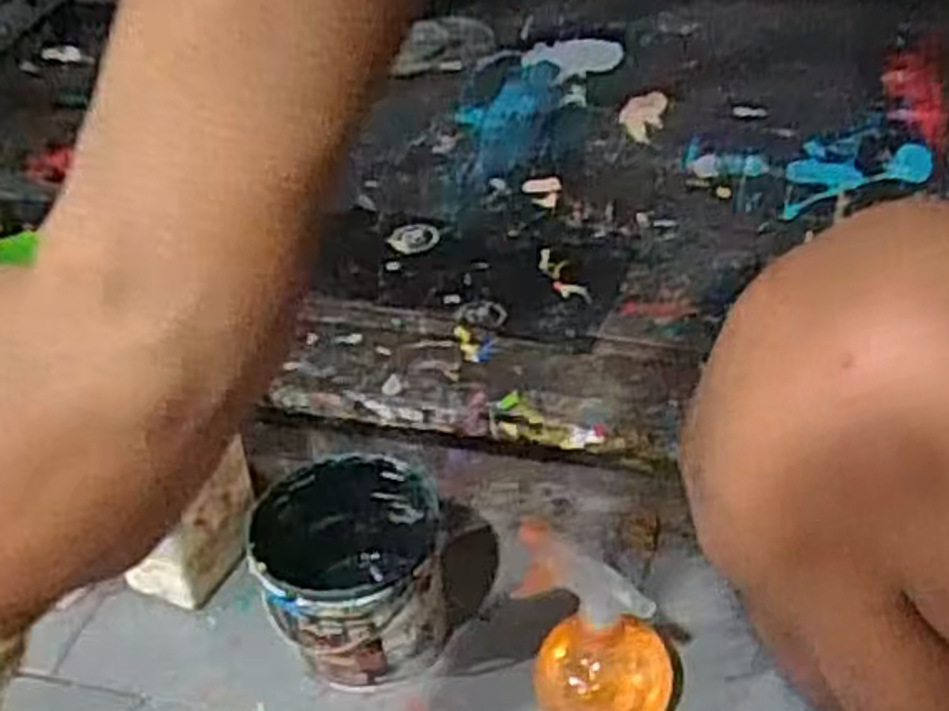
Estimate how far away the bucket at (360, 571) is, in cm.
76.0
